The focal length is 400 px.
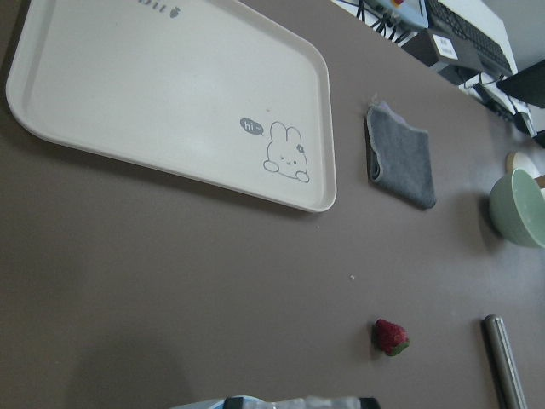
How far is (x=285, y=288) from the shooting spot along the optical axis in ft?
1.202

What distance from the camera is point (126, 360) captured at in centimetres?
26.8

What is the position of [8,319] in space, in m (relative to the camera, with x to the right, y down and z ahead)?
(-0.159, 0.068, 0.237)

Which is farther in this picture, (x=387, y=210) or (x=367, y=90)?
(x=367, y=90)

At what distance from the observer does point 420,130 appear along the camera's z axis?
0.586m

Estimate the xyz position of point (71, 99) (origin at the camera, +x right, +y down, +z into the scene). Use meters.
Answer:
(-0.153, -0.082, 0.300)

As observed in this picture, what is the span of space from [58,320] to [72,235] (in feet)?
0.187

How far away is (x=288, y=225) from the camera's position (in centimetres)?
39.2

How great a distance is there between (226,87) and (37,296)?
0.252 meters

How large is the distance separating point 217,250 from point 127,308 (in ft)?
0.285

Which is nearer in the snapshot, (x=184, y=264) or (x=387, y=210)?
(x=184, y=264)

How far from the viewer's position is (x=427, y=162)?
0.572 meters

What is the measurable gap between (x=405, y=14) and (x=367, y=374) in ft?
2.469

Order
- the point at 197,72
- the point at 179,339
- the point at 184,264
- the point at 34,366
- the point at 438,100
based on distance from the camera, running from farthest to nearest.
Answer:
the point at 438,100 > the point at 197,72 > the point at 184,264 > the point at 179,339 > the point at 34,366

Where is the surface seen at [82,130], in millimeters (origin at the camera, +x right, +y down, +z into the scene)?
(-143, -57, 297)

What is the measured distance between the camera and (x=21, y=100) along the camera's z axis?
27.6 centimetres

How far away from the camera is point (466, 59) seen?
0.928 meters

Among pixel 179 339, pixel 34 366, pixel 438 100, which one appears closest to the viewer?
pixel 34 366

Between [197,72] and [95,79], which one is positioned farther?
[197,72]

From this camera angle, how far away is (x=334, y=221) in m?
0.433

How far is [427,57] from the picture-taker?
849mm

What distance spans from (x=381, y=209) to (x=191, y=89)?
0.875 feet

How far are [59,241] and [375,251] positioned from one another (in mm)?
327
